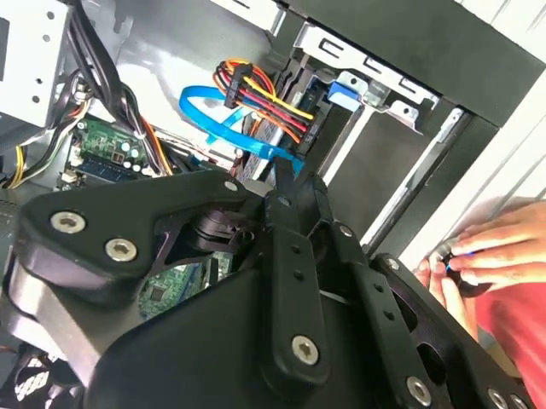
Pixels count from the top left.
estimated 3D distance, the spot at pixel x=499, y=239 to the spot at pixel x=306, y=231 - 13.9 inches.
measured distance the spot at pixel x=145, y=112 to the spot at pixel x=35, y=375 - 11.1 inches.
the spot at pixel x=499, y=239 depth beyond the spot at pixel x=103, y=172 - 2.5 inches.
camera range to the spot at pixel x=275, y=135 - 8.0 inches.
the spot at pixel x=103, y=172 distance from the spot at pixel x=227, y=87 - 7.5 inches.
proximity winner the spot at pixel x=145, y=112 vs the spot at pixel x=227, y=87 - The spot at pixel x=227, y=87.
